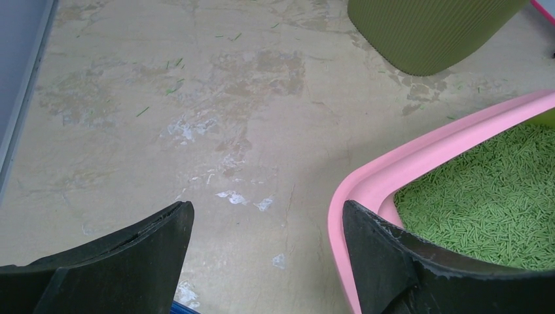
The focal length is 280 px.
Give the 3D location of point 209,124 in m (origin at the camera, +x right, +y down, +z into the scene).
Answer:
(-0.100, -0.048, 0.386)

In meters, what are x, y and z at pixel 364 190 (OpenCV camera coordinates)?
(0.075, 0.028, 0.254)

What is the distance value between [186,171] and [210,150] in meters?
0.040

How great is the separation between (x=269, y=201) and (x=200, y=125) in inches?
5.62

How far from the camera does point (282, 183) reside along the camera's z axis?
35.9cm

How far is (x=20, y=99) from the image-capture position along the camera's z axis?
39.8cm

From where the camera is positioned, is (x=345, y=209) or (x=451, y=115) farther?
(x=451, y=115)

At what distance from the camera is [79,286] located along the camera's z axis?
0.209ft

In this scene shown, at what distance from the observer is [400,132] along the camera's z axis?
38.9 cm

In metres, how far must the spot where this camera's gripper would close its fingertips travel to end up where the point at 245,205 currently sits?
0.205

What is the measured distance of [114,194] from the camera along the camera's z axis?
0.348 metres

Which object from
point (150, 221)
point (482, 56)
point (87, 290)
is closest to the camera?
point (87, 290)

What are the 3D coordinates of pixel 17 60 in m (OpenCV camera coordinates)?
(-0.401, -0.151, 0.423)

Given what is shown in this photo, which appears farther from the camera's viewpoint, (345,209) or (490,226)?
(490,226)

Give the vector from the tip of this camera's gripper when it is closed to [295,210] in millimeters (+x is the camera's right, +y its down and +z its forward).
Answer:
(25, 38, 199)

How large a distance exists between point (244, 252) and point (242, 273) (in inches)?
0.93

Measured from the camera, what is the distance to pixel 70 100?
39.5 centimetres

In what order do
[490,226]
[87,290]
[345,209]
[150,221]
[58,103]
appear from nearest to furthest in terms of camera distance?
[87,290] → [150,221] → [345,209] → [490,226] → [58,103]

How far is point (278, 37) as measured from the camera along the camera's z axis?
44.4 cm

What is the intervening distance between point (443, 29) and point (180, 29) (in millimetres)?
378

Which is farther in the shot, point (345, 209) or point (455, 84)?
point (455, 84)

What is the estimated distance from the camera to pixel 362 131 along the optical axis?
1.275ft

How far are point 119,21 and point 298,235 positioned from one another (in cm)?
43.7

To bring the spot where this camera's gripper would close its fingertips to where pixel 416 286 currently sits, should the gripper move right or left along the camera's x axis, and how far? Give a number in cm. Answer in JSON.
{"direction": "right", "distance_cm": 4.2}

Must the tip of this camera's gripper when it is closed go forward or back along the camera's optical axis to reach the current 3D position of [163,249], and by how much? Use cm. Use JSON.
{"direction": "back", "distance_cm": 3.9}

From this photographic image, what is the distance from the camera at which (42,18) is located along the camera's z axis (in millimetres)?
468

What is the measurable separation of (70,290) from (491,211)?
401 mm
